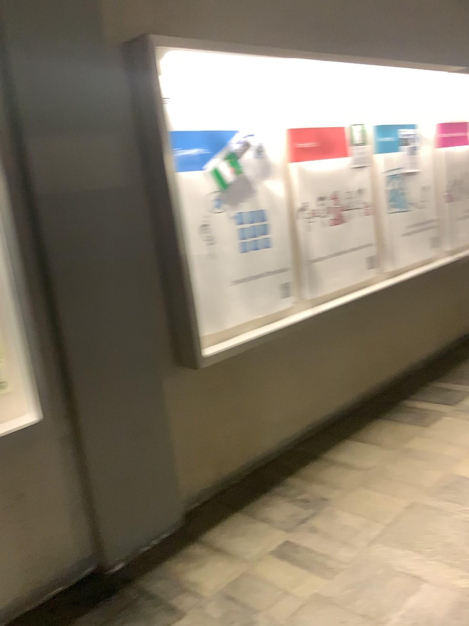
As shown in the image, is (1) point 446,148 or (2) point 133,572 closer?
(2) point 133,572

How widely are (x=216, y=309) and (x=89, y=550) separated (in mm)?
1279

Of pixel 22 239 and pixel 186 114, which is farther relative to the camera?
pixel 186 114

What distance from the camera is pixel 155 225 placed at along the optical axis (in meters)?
2.62

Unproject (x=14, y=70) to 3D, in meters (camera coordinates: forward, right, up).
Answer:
(2.05, -0.76, 0.84)

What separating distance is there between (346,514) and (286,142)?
1924 millimetres

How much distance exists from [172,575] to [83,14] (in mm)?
2318

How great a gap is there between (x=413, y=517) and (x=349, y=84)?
2417 millimetres

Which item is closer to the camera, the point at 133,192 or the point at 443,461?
the point at 133,192

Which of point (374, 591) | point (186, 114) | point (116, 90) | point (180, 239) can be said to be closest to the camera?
point (374, 591)

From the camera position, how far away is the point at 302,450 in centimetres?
342

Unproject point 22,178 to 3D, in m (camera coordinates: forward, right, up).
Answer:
(2.23, -0.80, 0.51)

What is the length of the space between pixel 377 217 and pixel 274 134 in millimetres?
1057

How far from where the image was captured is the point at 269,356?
3308 mm

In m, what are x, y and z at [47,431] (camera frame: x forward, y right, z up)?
(2.36, -0.74, -0.47)

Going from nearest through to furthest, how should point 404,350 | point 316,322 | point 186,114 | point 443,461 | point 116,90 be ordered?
point 116,90, point 186,114, point 443,461, point 316,322, point 404,350

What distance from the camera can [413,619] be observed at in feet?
6.72

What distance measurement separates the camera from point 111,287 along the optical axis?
2.49m

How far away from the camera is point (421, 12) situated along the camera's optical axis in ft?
13.3

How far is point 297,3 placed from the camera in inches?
139

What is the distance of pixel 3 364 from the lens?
2.19m

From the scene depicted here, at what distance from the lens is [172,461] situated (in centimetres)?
276

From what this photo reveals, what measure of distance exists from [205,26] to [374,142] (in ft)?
4.47
